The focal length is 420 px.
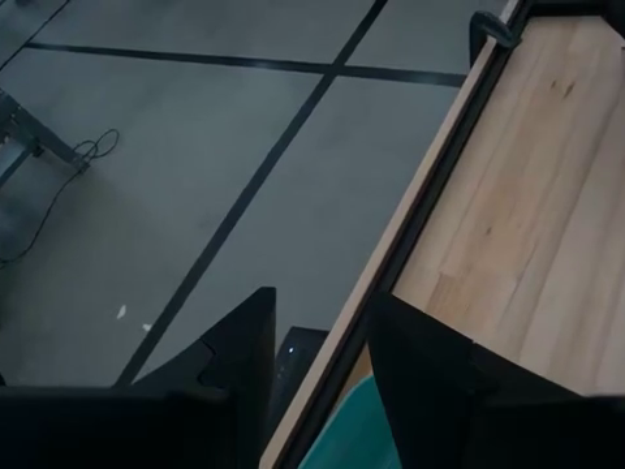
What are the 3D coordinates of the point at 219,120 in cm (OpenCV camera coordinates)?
(-49.6, -60.4, 221.6)

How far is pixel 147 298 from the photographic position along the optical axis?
5.646 ft

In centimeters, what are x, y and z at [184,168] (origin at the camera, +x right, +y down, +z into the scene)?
(-65.1, -33.3, 210.4)

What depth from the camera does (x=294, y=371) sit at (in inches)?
32.32

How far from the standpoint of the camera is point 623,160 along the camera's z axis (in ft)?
1.472

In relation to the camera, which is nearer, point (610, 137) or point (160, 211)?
point (610, 137)

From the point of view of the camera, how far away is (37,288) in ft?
6.512

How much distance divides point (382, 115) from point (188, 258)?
40.35 inches

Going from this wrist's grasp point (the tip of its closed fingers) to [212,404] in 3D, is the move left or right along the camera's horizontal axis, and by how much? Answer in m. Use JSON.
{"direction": "left", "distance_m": 0.017}

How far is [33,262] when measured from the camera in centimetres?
211.0

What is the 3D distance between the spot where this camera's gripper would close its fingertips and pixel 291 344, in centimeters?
77.6

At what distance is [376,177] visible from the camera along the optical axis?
164.6 cm

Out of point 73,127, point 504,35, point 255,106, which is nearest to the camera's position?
point 504,35

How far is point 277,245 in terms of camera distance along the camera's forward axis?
5.379 feet

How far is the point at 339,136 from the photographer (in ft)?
6.033

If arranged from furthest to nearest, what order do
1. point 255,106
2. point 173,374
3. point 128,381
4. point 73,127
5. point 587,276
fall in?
1. point 73,127
2. point 255,106
3. point 128,381
4. point 587,276
5. point 173,374

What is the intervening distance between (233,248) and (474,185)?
1.322m

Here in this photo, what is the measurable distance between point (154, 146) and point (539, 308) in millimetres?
2255

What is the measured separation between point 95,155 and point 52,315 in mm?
1049

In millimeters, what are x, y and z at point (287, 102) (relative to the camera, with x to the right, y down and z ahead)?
(-129, -658, 2100)

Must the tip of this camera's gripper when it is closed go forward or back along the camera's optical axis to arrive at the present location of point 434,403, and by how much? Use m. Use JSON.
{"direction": "back", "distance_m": 0.039}

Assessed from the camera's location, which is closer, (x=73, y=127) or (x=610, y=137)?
(x=610, y=137)

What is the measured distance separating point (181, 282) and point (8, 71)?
140.30 inches

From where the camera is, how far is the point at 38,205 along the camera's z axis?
2374 mm

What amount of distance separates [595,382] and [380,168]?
53.62 inches

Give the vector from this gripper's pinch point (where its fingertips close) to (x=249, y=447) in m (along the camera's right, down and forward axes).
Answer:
(-0.015, 0.016, -0.040)

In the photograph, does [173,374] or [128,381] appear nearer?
[173,374]
